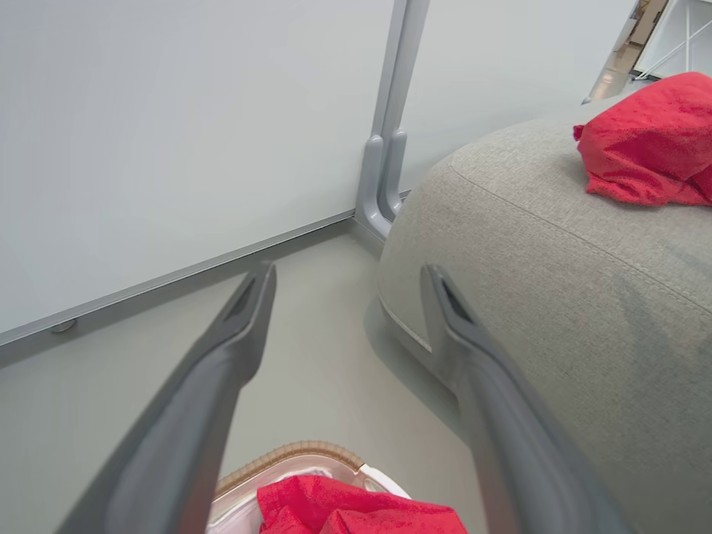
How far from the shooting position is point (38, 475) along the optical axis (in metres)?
0.386

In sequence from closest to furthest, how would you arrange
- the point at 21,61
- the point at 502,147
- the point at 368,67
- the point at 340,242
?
1. the point at 21,61
2. the point at 502,147
3. the point at 368,67
4. the point at 340,242

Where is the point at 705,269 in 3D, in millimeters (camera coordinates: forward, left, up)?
(296, -284, -2)

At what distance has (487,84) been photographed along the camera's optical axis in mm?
804

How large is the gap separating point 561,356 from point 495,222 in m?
0.139

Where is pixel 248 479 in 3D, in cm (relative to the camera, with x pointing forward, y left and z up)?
(30.7, 9.1, -18.2)

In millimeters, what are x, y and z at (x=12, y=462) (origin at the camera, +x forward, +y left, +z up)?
(389, 399, -230)

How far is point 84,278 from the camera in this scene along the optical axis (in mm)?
453

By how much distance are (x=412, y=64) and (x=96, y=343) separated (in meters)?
0.685

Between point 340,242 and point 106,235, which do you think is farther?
point 340,242

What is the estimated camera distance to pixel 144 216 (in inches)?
18.05

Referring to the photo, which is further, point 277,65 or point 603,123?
point 277,65

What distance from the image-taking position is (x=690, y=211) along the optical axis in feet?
1.109

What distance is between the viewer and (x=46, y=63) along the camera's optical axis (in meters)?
0.304

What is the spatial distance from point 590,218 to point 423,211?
0.163 meters

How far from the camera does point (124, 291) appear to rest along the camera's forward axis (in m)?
0.506

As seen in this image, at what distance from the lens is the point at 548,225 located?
0.345 metres

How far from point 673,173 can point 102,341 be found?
71.7cm

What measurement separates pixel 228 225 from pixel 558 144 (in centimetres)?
46.3

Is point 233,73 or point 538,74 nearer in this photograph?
point 233,73

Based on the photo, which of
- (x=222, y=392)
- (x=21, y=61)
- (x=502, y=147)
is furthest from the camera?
(x=502, y=147)

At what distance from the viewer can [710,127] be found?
0.949 ft

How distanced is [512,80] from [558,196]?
25.80 inches
